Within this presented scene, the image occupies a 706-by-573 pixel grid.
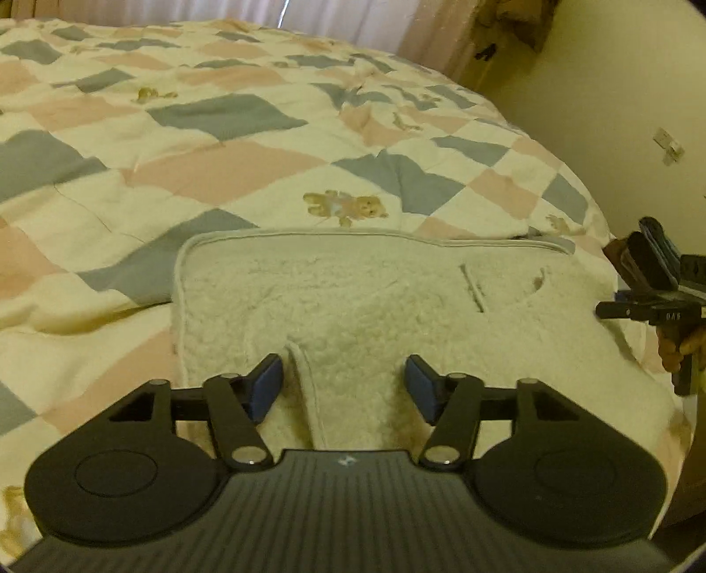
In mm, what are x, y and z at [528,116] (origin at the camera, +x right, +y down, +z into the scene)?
(1138, -1032, 1650)

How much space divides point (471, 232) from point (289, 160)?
22.9cm

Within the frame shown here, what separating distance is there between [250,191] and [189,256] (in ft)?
0.374

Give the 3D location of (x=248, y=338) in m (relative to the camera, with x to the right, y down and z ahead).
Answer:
(-0.051, 0.030, 0.161)

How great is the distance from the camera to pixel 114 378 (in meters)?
0.146

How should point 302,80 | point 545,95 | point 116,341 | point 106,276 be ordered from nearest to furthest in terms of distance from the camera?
point 116,341 < point 106,276 < point 302,80 < point 545,95

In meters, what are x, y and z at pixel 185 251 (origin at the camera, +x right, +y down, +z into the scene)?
(-0.106, -0.019, 0.198)

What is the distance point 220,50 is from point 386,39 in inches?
51.57

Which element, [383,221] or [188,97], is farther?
[188,97]

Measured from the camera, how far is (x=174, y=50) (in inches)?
19.50

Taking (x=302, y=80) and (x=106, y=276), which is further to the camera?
(x=302, y=80)

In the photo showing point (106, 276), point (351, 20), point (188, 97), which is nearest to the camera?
point (106, 276)

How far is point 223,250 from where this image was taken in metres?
0.201

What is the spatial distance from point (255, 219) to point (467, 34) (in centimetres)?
200.5

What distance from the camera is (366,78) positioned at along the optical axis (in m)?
0.674

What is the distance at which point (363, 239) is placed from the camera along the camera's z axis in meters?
0.249

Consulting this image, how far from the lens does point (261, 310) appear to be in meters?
0.177

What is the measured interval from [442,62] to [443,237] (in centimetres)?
183.2

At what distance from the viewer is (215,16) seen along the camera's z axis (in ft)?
3.497

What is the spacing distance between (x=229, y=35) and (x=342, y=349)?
0.888 meters

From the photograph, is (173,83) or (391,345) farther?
(173,83)

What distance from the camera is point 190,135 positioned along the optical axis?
325 mm

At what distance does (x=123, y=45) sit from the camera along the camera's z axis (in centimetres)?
45.7
